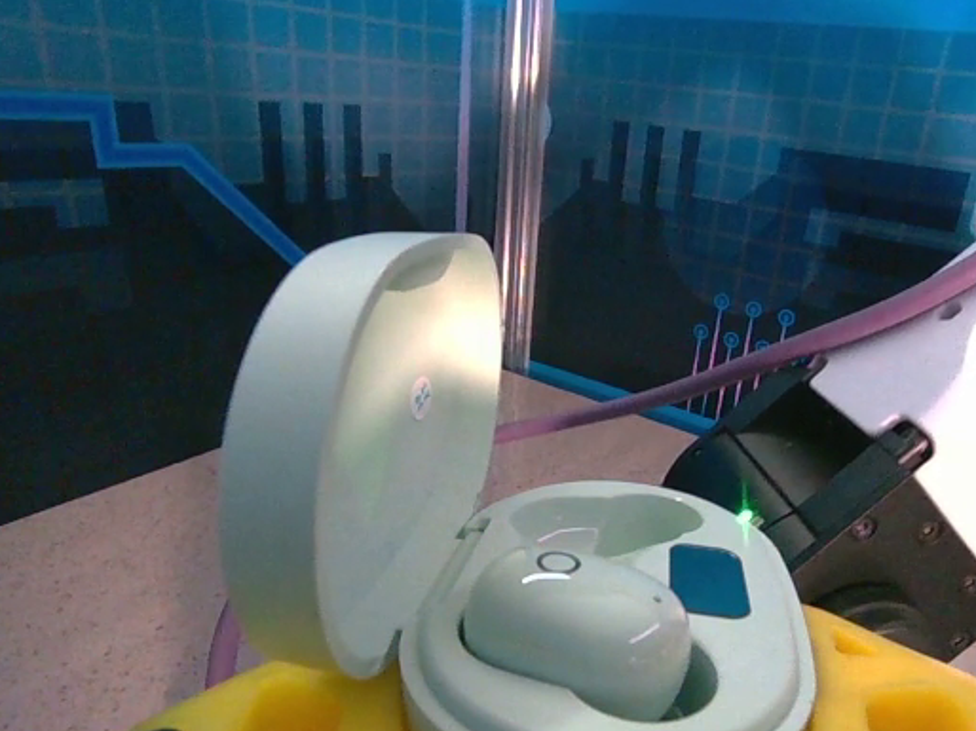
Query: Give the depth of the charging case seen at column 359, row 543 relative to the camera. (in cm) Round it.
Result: It's roughly 7 cm from the lens.
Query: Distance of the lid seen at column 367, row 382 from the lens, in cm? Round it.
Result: Looks like 7 cm.
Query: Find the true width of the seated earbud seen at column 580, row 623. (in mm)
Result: 11 mm or so.
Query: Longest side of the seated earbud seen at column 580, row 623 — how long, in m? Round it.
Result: Best guess, 0.02 m.
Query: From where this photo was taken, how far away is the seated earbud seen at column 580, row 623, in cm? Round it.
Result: 6 cm, roughly.
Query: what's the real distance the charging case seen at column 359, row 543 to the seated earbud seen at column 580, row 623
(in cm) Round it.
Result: Around 2 cm.
